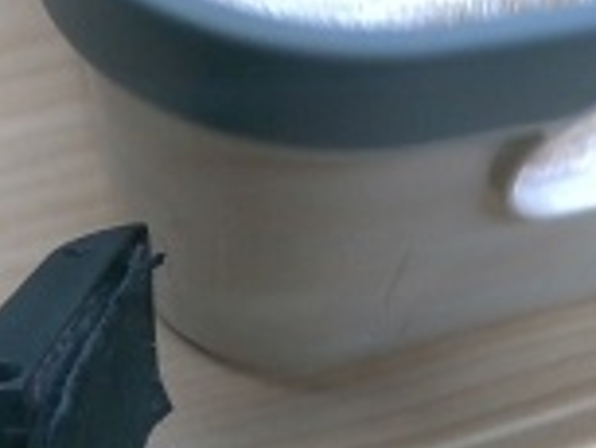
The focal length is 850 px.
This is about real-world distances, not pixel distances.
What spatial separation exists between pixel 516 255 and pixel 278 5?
0.06m

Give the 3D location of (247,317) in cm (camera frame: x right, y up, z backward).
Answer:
(-0.8, -1.6, -14.3)

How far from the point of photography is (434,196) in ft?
0.39

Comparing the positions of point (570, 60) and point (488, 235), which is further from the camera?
point (488, 235)

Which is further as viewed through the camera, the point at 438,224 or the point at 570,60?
the point at 438,224

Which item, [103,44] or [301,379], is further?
[301,379]

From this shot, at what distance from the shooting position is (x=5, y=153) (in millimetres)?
187

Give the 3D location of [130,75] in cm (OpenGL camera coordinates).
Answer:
(-1.9, 1.7, -9.7)

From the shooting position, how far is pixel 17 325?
0.08m

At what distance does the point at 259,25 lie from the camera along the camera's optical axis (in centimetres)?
8.7

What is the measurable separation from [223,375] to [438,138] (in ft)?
0.27

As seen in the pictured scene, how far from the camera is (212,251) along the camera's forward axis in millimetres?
128

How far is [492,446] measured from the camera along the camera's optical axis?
159 mm

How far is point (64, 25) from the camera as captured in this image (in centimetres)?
10.1

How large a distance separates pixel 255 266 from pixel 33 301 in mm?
50

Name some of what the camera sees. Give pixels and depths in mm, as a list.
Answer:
- towel basket (512, 60): 92 mm

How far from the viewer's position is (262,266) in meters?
0.13

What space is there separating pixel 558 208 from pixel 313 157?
4.4cm
